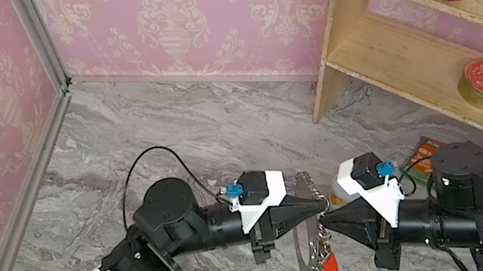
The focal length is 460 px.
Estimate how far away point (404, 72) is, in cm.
96.1
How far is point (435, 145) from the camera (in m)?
1.078
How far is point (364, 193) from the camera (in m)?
0.532
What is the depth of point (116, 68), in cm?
125.2
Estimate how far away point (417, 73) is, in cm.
95.7
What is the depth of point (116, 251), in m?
0.557
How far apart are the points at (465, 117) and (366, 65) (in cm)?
21.8
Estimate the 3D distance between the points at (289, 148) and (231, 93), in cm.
23.0
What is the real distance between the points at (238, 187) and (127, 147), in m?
0.655
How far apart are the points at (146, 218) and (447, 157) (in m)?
0.334
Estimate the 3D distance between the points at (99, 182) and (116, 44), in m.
0.370
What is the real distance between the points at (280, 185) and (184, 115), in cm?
68.4
